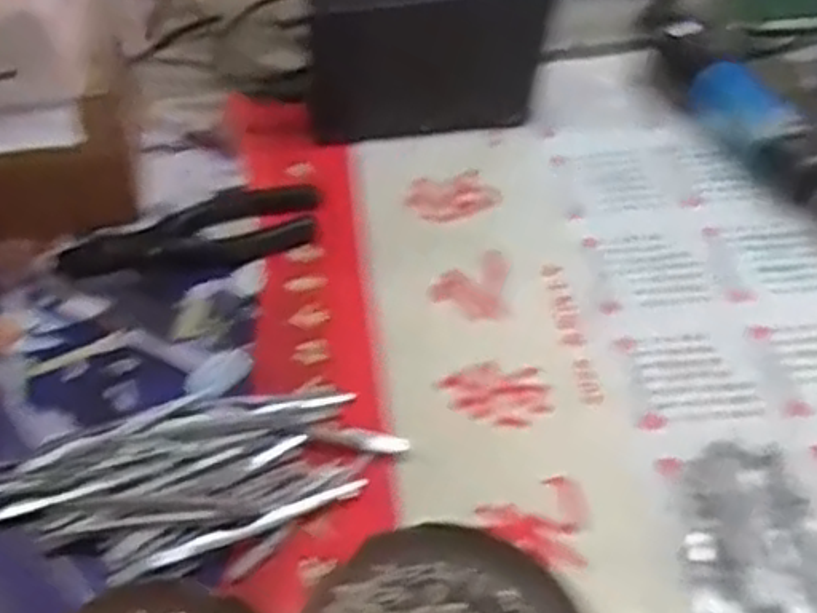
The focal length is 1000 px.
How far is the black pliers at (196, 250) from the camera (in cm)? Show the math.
Edge pixels: (58, 272), (316, 187)
True size across the line of sight ≈ 16.8 cm
Apparent size = sqrt((316 - 58)^2 + (272 - 187)^2) = 272 px
Depth = focal length * true size / apparent size = 1000 * 16.8 / 272 = 61.8 cm
